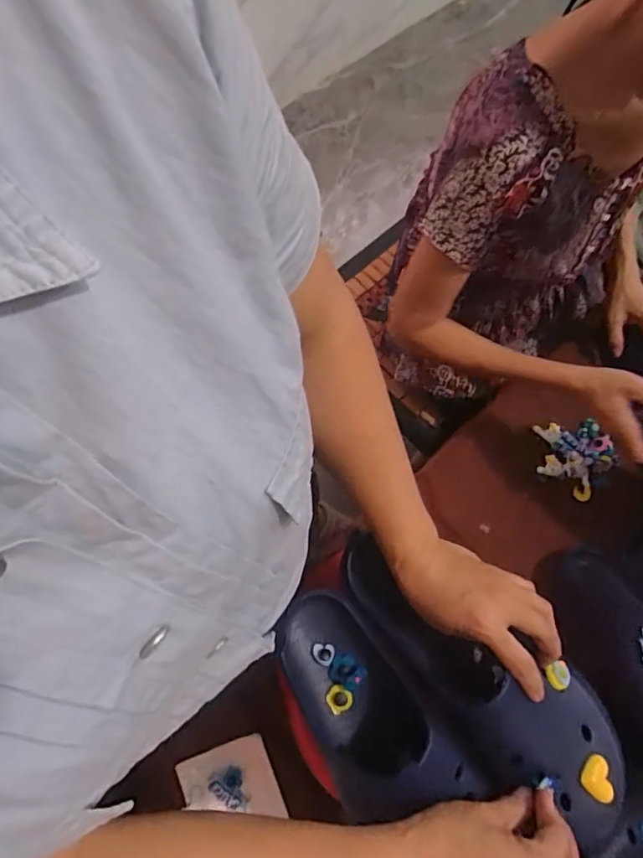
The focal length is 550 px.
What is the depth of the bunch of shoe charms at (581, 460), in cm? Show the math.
Edge pixels: (538, 465), (617, 465)
Actual size ≈ 11.7 cm
Size in the image = 617 − 538 = 79 px
Depth = focal length × actual size ÷ size in the image = 550 × 11.7 ÷ 79 = 81.5 cm
